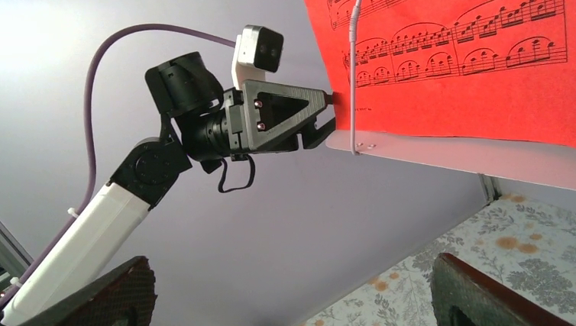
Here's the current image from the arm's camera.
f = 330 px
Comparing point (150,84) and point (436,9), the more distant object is point (150,84).
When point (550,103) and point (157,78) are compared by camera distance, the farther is point (157,78).
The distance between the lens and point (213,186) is 703 mm.
